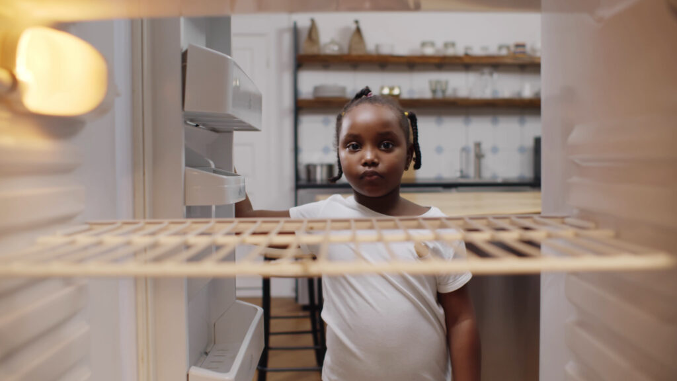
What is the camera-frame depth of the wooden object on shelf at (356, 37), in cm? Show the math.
Opposite edges: (356, 19), (356, 54)
Actual size parallel to the image plane ~ 26.5 cm
Size in pixels = 54 - 19 = 35 px
Focal length ~ 420 px
Depth = focal length * actual size / size in pixels = 420 * 26.5 / 35 = 318.0 cm
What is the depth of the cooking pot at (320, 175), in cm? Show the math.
Opposite edges: (305, 171), (335, 171)
Actual size parallel to the image plane ~ 21.9 cm
Size in pixels = 335 - 305 = 30 px
Depth = focal length * actual size / size in pixels = 420 * 21.9 / 30 = 306.6 cm
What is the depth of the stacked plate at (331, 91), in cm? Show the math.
Opposite edges: (312, 91), (346, 91)
Actual size parallel to the image plane ~ 24.5 cm
Size in pixels = 346 - 312 = 34 px
Depth = focal length * actual size / size in pixels = 420 * 24.5 / 34 = 302.6 cm
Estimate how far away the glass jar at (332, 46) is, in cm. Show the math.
Opposite edges: (320, 48), (342, 48)
Actual size parallel to the image plane ~ 15.7 cm
Size in pixels = 342 - 320 = 22 px
Depth = focal length * actual size / size in pixels = 420 * 15.7 / 22 = 299.7 cm
